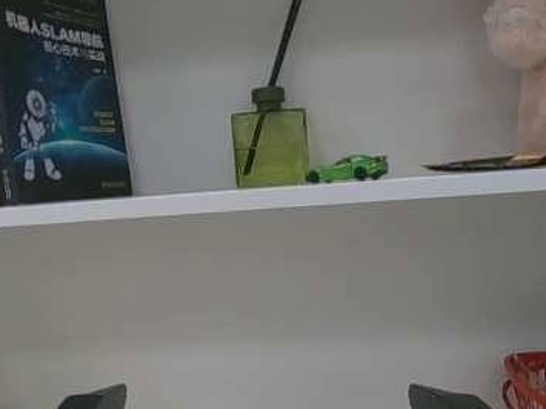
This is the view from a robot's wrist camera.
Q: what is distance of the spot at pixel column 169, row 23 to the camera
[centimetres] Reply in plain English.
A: It's about 77.0 cm away.
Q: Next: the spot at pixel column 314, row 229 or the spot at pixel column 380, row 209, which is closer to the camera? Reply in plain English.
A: The spot at pixel column 380, row 209, I think.
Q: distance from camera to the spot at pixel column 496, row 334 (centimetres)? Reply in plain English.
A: It's roughly 76.0 cm from the lens.
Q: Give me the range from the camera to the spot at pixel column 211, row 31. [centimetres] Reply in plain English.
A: It's about 76.8 cm away.
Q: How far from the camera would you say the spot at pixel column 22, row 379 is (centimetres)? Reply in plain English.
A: Around 81.3 cm.
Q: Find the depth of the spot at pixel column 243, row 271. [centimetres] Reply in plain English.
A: Roughly 78.0 cm.
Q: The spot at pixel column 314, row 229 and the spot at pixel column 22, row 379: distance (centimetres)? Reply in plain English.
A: About 45.7 cm, straight-line.
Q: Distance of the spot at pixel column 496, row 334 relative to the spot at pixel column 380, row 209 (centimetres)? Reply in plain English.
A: About 25.7 cm.
